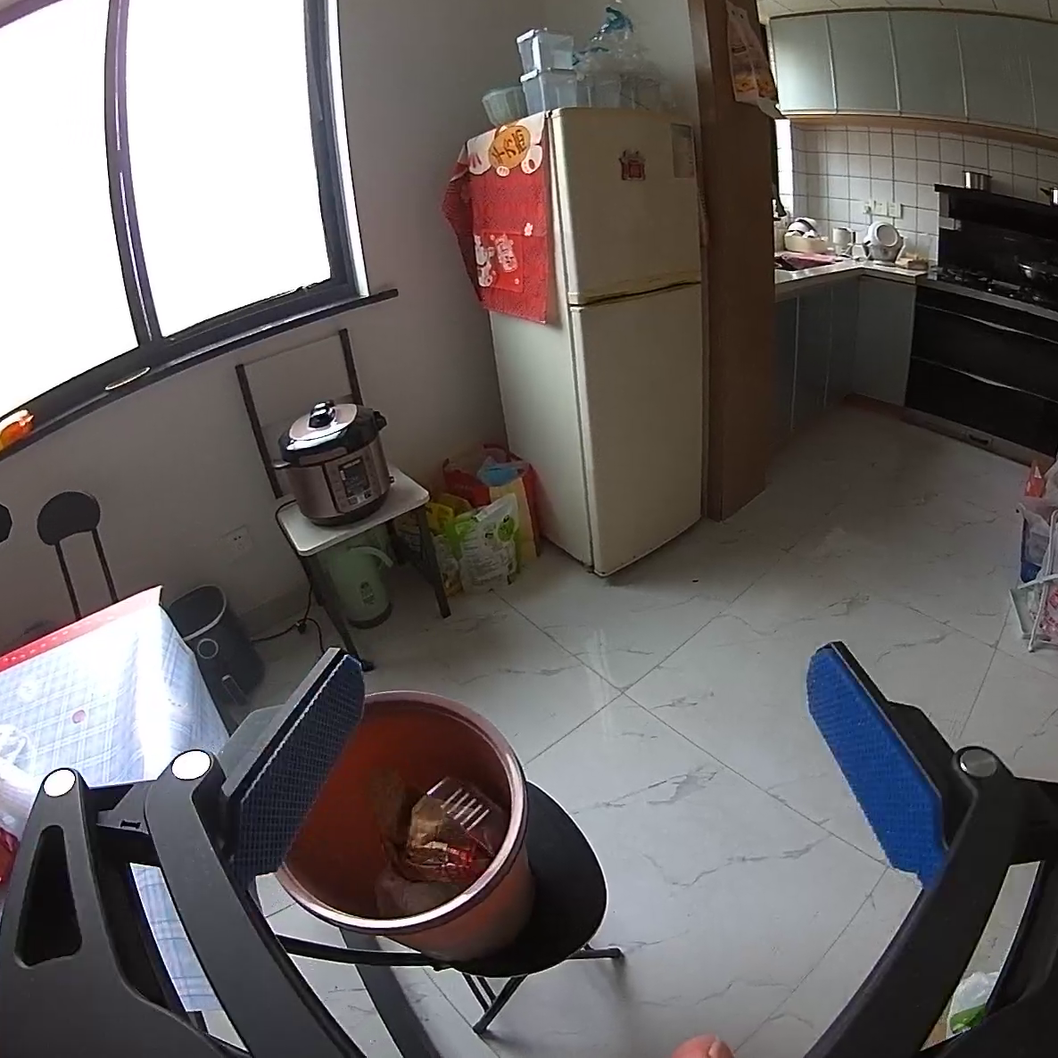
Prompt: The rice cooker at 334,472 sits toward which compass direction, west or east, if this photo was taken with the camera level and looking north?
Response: West.

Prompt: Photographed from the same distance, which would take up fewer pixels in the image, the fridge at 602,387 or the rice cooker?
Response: The rice cooker.

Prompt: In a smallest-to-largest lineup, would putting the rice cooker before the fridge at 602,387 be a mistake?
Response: No.

